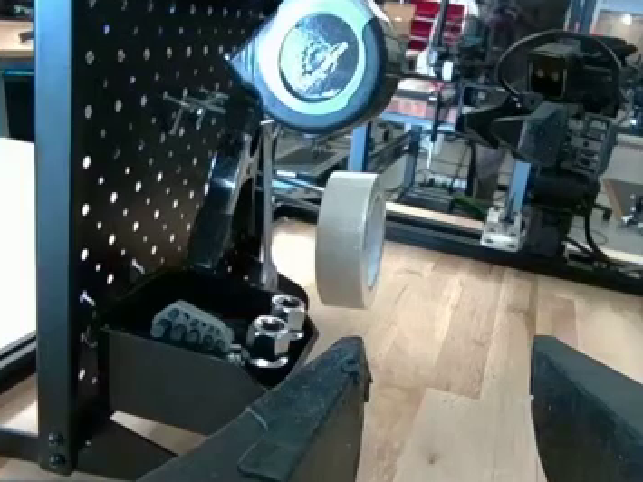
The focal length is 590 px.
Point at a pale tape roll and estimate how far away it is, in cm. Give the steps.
Pixel: (350, 227)
Edges: (343, 307), (356, 173)
Size in pixels = sqrt((356 - 343)**2 + (307 - 173)**2) = 135 px
Actual size ~ 10.7 cm
Distance from the camera = focal length * actual size / size in pixels = 590 * 10.7 / 135 = 46.8 cm
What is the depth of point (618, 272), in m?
0.757
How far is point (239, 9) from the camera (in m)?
0.414
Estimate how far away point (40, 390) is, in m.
0.275
